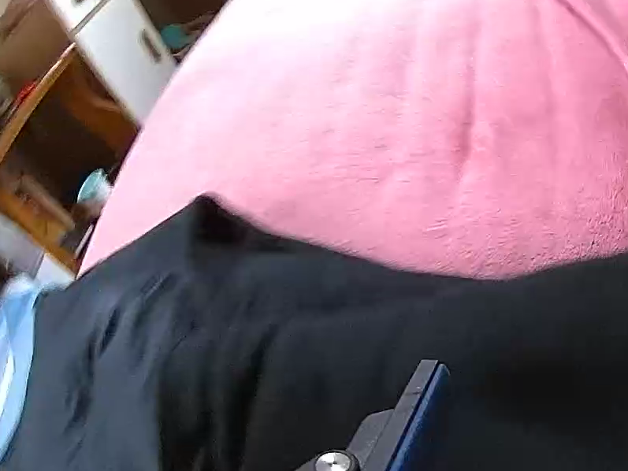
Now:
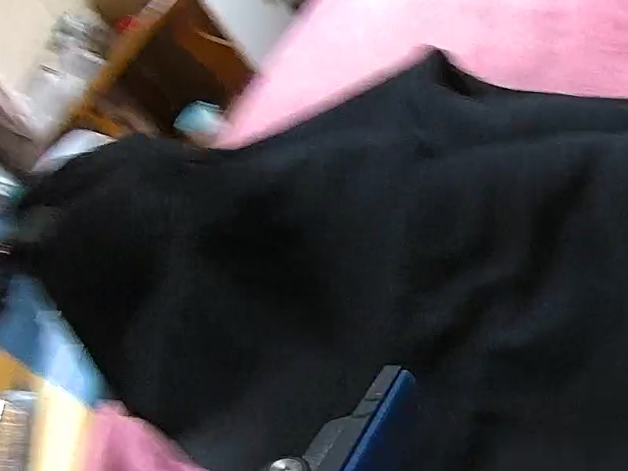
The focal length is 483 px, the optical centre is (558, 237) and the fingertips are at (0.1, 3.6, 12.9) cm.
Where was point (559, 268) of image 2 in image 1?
[250, 440]
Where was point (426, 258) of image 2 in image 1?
[172, 440]
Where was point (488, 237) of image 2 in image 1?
[208, 419]
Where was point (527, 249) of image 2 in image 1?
[227, 429]
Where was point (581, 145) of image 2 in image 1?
[265, 327]
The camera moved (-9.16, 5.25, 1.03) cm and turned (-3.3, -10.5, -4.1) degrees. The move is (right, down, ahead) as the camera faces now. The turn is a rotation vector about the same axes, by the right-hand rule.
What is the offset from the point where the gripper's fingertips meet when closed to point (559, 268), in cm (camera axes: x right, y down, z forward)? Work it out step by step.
In image 1: (250, 440)
Lens distortion: too large to triangulate
Depth by eye ≈ 16.5 cm
Right of the camera = (x − centre x) × depth ÷ focal length = (559 − 558) × 16.5 ÷ 483 = 0.0 cm
Down from the camera = (y − centre y) × depth ÷ focal length = (268 − 237) × 16.5 ÷ 483 = 1.1 cm
From the fingertips = (right, down, depth) − fingertips = (0.0, 1.1, 16.5) − (0.1, 3.6, 12.9) = (-0.1, -2.5, 3.6) cm
If I closed now, would that point be between the fingertips? no
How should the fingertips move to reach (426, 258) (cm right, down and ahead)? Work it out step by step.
In image 1: (172, 440)
Lens distortion: too large to triangulate
Depth by eye ≈ 17.9 cm
Right of the camera = (x − centre x) × depth ÷ focal length = (426 − 558) × 17.9 ÷ 483 = -4.9 cm
Down from the camera = (y − centre y) × depth ÷ focal length = (258 − 237) × 17.9 ÷ 483 = 0.8 cm
From the fingertips = (right, down, depth) − fingertips = (-4.9, 0.8, 17.9) − (0.1, 3.6, 12.9) = (-5.0, -2.8, 5.0) cm
If I closed now, would that point be between the fingertips? no
